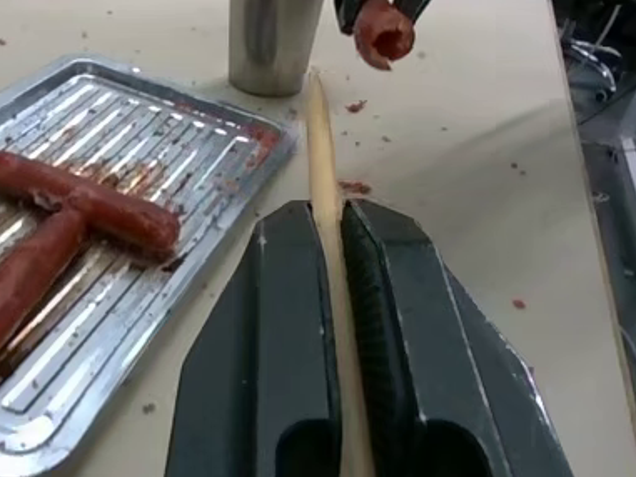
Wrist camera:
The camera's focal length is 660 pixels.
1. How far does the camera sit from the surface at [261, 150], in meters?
0.342m
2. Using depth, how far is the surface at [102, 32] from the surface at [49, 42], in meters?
0.043m
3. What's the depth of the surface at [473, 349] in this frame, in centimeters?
6.9cm
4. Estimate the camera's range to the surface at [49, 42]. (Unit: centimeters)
42.5cm
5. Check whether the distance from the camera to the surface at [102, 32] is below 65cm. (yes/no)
yes
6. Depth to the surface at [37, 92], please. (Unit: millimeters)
348mm
